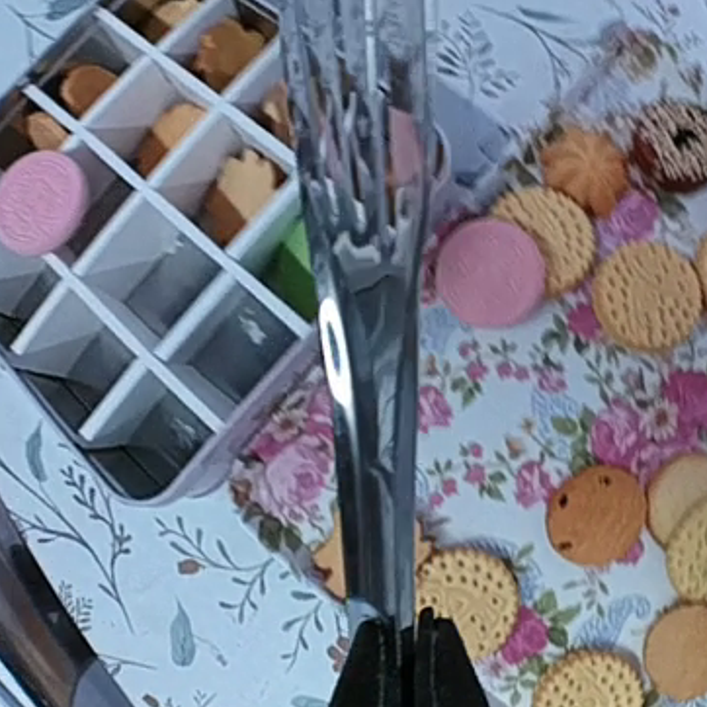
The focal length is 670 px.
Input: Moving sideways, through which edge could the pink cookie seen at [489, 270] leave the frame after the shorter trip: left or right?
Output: right
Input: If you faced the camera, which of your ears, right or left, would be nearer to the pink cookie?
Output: left
